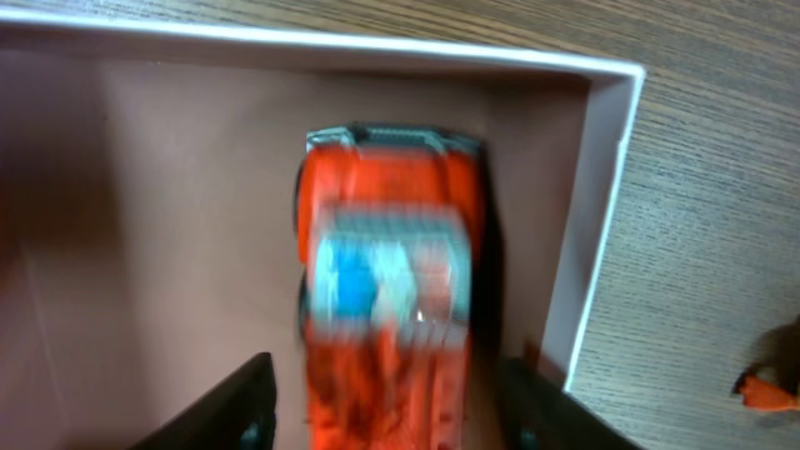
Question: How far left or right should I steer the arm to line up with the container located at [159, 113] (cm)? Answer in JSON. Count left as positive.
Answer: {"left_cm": 9.1}

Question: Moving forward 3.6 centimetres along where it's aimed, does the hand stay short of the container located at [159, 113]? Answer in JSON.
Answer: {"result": true}

